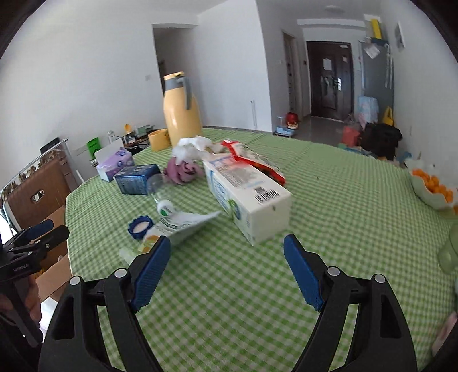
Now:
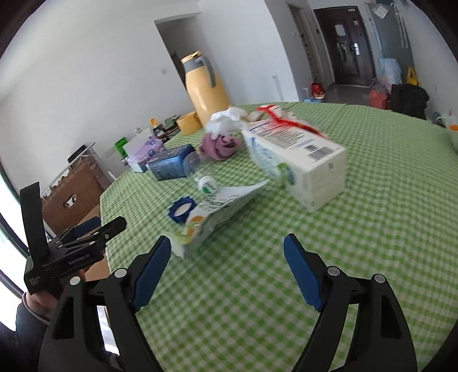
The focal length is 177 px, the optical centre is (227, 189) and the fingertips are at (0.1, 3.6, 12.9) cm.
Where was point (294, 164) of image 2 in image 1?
[241, 203]
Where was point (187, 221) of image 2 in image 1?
[144, 238]
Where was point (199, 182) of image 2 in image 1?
[158, 205]
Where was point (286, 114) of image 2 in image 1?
[246, 152]
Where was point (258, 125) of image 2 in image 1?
[219, 158]
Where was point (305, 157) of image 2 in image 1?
[252, 197]
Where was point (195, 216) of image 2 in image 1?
[151, 235]
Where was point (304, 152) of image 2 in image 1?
[252, 193]
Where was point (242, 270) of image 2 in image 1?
[187, 289]
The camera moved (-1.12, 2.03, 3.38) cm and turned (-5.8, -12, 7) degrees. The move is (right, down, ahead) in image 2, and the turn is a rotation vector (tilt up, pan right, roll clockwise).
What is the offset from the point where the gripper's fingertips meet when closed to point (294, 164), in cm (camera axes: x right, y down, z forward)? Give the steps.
In image 1: (241, 203)
Lens distortion: too large to triangulate
Depth ≈ 20.0 cm
Right of the camera ≈ 8.0 cm
Down from the camera ≈ -3.1 cm
Offset = (right, down, depth) − fingertips = (8.0, -3.1, 20.0) − (0.1, 3.6, 12.9) = (7.9, -6.7, 7.1) cm
Between the fingers? no
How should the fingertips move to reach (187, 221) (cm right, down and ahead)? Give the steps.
In image 1: (144, 238)
Lens distortion: too large to triangulate
Depth ≈ 28.4 cm
Right of the camera ≈ -6.6 cm
Down from the camera ≈ 5.3 cm
Offset = (right, down, depth) − fingertips = (-6.6, 5.3, 28.4) − (0.1, 3.6, 12.9) = (-6.7, 1.7, 15.5) cm
Between the fingers? no
